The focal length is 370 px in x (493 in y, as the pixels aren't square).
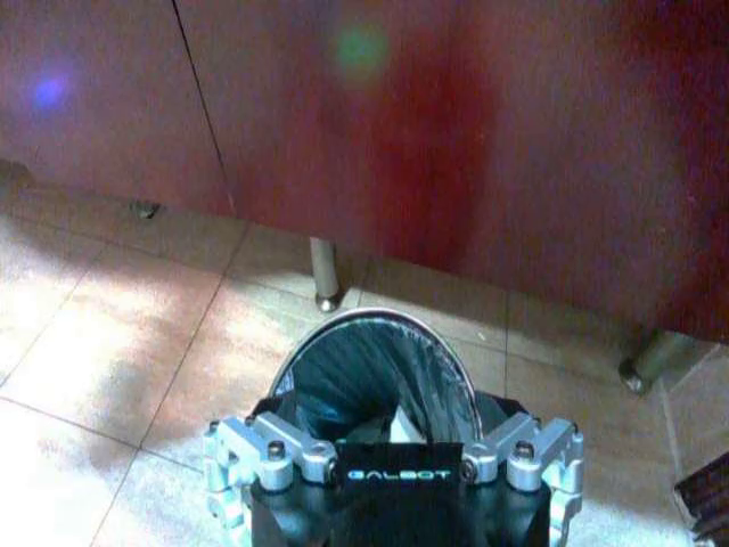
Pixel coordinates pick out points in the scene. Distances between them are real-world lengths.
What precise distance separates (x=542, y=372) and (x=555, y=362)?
32mm

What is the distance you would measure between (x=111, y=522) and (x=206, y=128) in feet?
1.645

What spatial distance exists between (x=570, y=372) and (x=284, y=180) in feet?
1.890

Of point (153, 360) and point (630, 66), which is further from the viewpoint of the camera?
point (153, 360)

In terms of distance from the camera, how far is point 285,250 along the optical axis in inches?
33.80

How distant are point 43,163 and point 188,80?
0.397 meters

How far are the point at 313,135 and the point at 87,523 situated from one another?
1.957 feet

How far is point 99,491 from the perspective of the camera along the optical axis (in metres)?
0.624

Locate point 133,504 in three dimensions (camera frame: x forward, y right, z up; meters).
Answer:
(0.615, -0.389, -0.277)

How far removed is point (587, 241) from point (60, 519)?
855mm

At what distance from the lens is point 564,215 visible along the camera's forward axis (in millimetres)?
446

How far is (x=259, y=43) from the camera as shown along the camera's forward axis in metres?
0.428

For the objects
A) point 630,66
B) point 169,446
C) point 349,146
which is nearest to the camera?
point 630,66

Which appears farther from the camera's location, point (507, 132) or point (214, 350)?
point (214, 350)

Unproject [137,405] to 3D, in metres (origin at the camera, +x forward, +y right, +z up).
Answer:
(0.698, -0.434, -0.174)

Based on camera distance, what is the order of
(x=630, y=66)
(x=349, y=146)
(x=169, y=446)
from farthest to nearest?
(x=169, y=446)
(x=349, y=146)
(x=630, y=66)

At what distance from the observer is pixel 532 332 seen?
73.3cm

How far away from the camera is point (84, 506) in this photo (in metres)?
0.614

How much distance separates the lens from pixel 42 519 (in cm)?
60.6

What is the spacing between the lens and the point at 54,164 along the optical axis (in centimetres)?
65.6

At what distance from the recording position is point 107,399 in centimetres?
70.2

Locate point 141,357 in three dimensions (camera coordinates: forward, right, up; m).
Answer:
(0.743, -0.453, -0.113)

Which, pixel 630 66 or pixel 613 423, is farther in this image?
pixel 613 423
